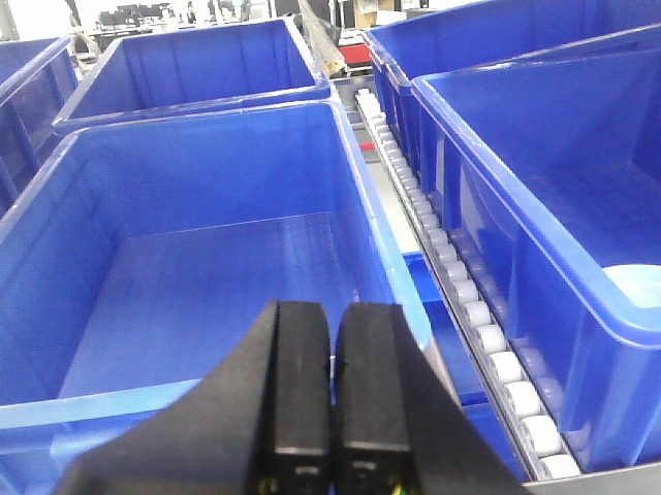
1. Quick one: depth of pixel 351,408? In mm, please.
I'd say 84 millimetres.
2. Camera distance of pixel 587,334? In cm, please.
Roughly 32.8 centimetres from the viewpoint.
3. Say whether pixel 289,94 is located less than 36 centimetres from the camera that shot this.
No
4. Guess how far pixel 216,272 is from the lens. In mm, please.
It's about 610 millimetres away.
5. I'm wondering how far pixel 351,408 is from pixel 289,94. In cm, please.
Roughly 59.5 centimetres.
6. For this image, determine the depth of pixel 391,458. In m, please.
0.075 metres from the camera.
